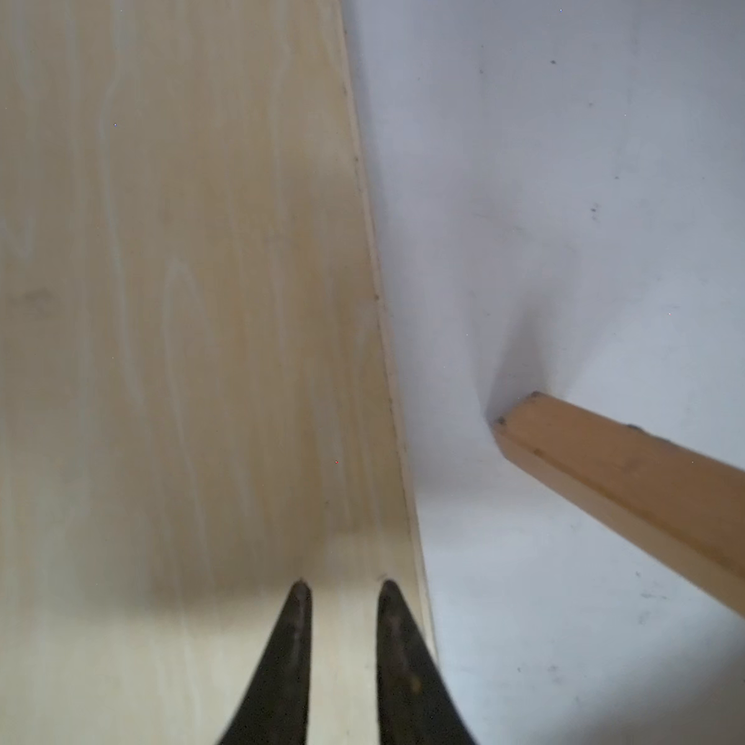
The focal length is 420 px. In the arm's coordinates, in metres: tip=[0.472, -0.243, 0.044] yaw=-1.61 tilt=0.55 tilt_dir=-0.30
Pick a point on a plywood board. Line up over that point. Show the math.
Plywood board: at (72, 420)
Going straight down, the gripper lands at: (326, 555)
Error right in the image ~ -0.066 m
Error up in the image ~ 0.037 m
Image right, in the arm's axes = (cos(yaw), sin(yaw)) = (cos(-1.61), sin(-1.61)) = (-0.039, -0.999)
Image up, in the arm's axes = (-sin(yaw), cos(yaw)) = (0.999, -0.039)
Move = error right * image right + error up * image up = -0.066 * (-0.039, -0.999) + 0.037 * (0.999, -0.039) = (0.040, 0.064) m
New position = tip + move = (0.472, -0.243) + (0.040, 0.064) = (0.512, -0.179) m
Distance to move = sqrt(0.040**2 + 0.064**2) = 0.075 m
Lined up to begin with (within 0.02 m)? 0.075 >= 0.02, so no
